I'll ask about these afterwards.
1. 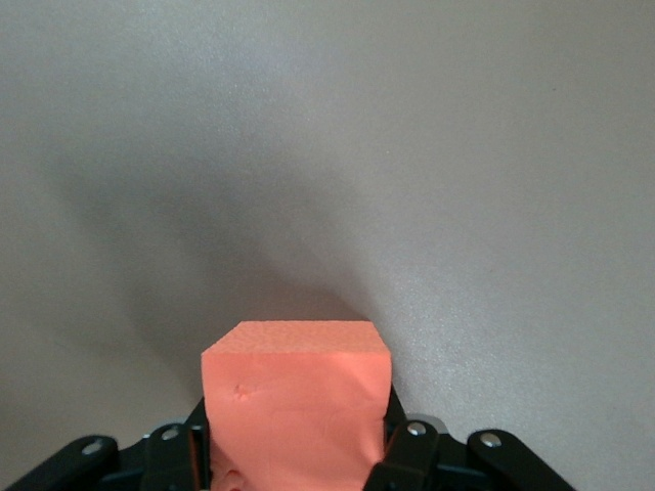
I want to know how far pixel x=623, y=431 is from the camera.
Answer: 17.9cm
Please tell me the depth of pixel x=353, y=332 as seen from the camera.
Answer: 15.0cm
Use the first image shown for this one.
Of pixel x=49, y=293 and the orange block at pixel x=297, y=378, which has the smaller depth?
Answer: the orange block at pixel x=297, y=378
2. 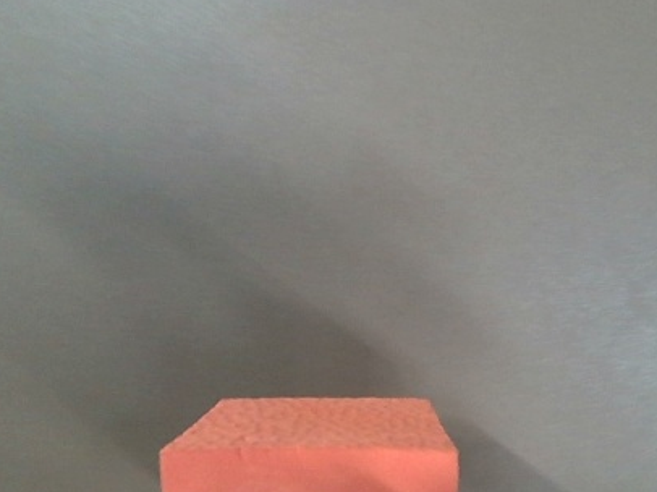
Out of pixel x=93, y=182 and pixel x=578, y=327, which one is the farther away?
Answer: pixel x=93, y=182
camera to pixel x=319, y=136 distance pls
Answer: 22.1cm
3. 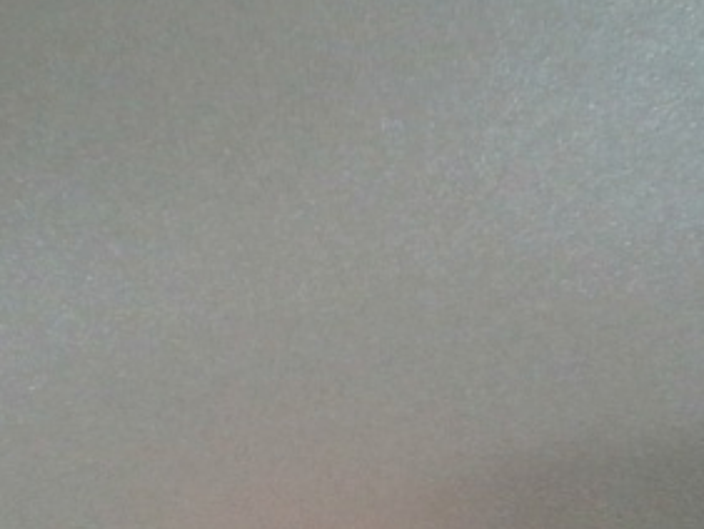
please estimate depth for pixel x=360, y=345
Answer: 18.3cm
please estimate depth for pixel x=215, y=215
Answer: 18.7cm
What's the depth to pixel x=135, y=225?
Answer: 18.7cm
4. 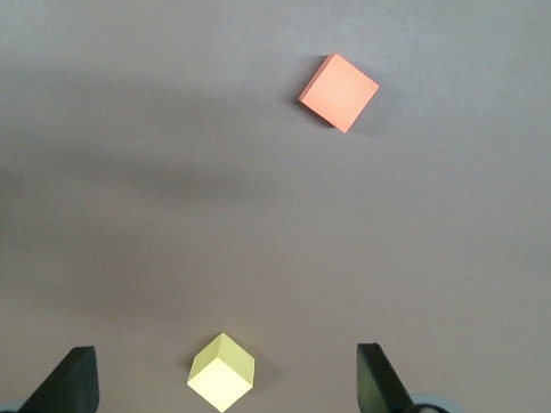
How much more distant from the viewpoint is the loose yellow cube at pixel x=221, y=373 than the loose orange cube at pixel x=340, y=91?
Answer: 10.0cm
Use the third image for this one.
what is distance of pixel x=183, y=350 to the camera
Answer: 18.4cm
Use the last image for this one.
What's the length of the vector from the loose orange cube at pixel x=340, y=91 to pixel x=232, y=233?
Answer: 22.8cm
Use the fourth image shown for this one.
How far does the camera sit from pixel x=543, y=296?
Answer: 60.6cm
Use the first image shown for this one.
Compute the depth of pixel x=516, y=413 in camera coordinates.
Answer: 18.0cm
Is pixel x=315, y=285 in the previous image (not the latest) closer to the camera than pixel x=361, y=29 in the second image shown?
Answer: yes
